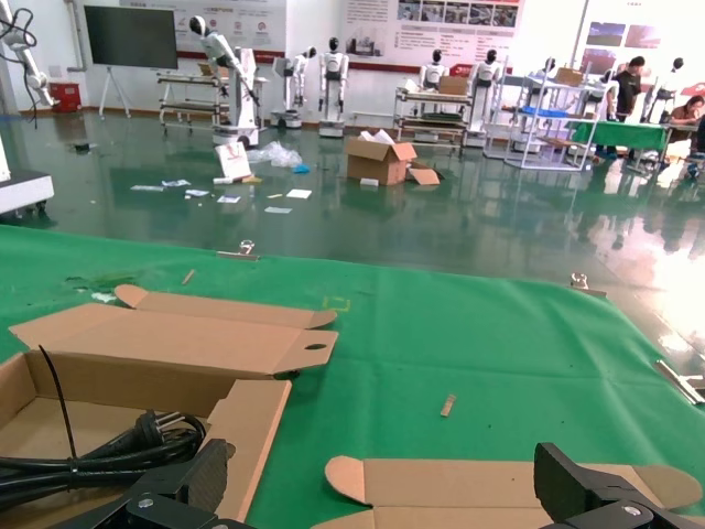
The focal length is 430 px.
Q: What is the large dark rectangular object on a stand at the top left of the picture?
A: A black display screen
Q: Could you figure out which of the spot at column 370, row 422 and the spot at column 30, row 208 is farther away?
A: The farther one is the spot at column 30, row 208.
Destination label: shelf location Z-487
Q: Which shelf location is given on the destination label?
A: The shelf location is Z-487.
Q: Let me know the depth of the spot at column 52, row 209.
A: That's 3.07 m.
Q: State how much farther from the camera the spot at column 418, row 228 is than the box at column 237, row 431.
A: By about 3.00 m.
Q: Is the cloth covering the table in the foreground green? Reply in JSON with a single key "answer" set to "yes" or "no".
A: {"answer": "yes"}
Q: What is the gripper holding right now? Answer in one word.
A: Nothing
